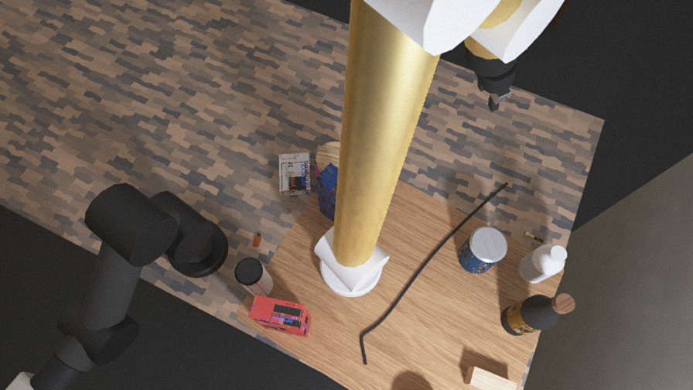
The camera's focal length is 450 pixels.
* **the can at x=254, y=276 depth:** 82.8 cm
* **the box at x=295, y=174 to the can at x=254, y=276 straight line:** 28.4 cm
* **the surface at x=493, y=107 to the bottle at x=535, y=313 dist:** 36.2 cm
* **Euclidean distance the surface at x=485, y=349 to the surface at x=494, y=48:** 64.1 cm
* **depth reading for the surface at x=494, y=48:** 48.6 cm
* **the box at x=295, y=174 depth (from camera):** 102.5 cm
